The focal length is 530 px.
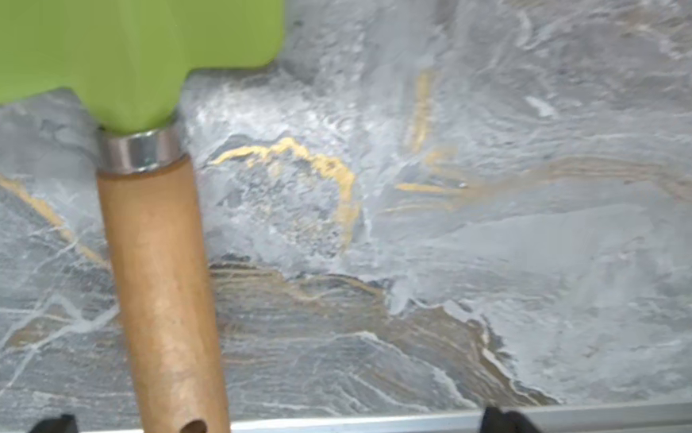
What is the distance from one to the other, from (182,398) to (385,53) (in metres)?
0.093

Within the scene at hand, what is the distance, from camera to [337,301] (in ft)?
0.581

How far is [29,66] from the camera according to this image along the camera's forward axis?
0.097 meters

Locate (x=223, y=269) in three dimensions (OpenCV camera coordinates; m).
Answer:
(-0.036, 0.014, 0.155)

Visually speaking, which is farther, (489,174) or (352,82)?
(489,174)

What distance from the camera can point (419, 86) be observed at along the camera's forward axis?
143mm

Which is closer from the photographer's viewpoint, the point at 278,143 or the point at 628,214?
the point at 278,143

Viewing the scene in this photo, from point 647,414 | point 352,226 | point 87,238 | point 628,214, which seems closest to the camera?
point 87,238

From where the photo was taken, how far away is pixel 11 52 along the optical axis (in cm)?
9.5

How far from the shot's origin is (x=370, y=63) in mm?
134

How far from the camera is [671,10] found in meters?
0.156

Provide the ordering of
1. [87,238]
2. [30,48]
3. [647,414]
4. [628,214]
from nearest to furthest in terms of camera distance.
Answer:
[30,48], [87,238], [628,214], [647,414]

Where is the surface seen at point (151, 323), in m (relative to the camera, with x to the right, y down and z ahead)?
(-0.044, 0.022, 0.121)

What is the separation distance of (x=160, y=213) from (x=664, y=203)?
0.173 m

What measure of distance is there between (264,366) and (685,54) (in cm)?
15.7

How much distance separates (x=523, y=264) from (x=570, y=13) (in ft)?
0.270

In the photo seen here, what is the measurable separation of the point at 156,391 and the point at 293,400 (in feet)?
0.251

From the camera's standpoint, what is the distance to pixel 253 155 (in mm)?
137

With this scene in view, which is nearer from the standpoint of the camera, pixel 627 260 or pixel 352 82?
pixel 352 82

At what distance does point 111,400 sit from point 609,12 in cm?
18.1

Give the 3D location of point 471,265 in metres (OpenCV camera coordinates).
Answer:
(0.040, 0.014, 0.188)

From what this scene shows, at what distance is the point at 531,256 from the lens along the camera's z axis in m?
0.195

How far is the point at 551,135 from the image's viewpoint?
16.7cm
